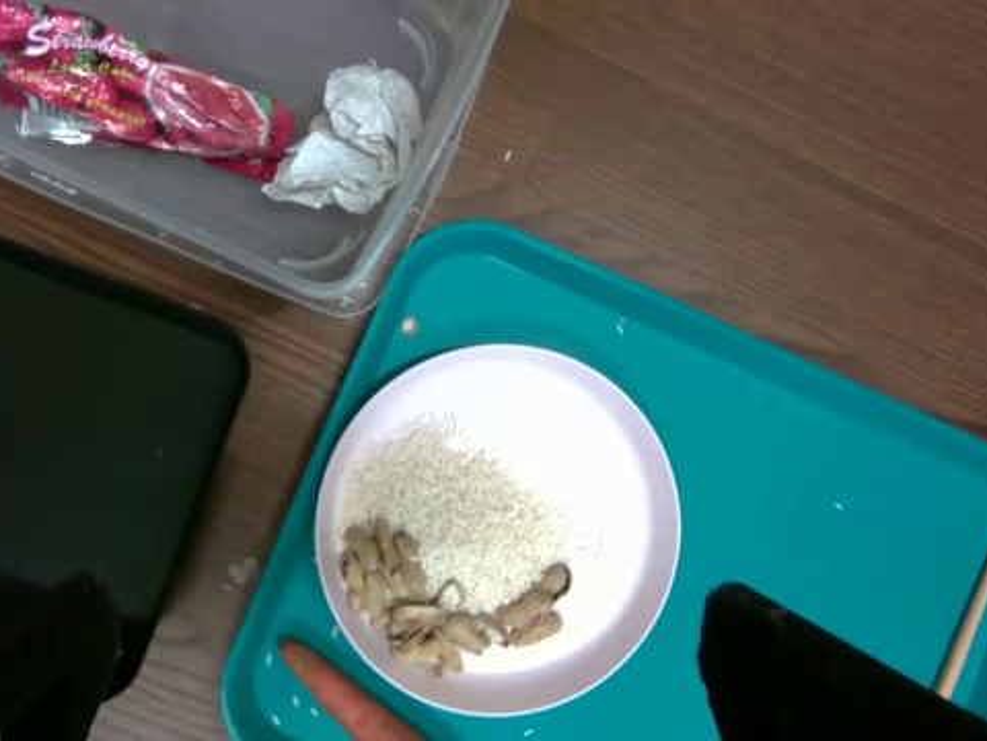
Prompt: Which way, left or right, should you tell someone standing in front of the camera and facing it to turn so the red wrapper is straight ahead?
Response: Right.

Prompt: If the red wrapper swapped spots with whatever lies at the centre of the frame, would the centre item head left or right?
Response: Left.

